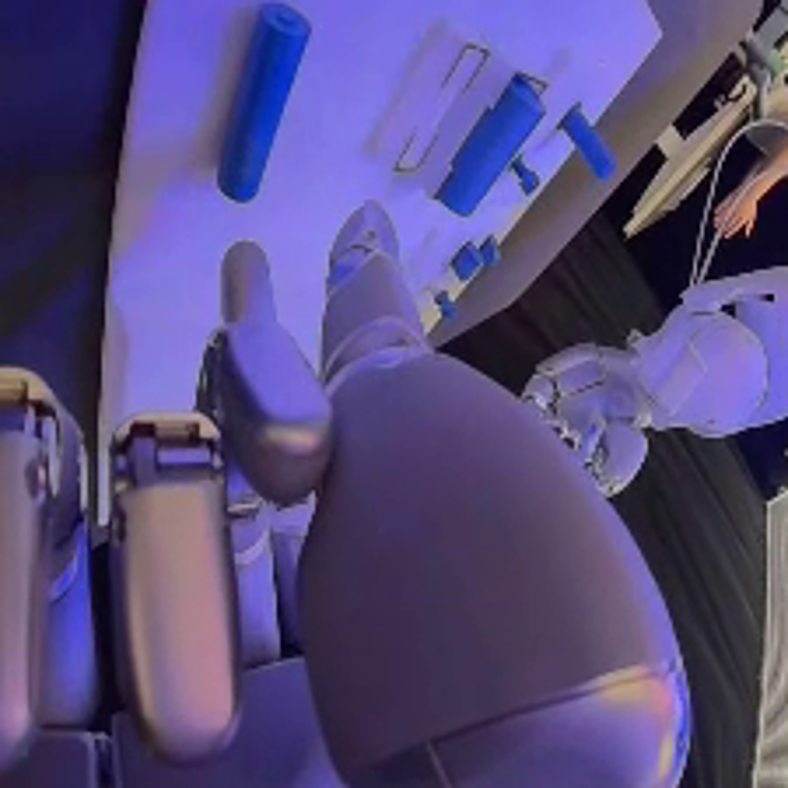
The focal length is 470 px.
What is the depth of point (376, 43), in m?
0.14
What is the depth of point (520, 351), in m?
1.40
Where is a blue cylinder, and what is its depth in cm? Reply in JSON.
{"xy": [278, 29], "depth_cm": 10.4}
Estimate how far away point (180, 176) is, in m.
0.14
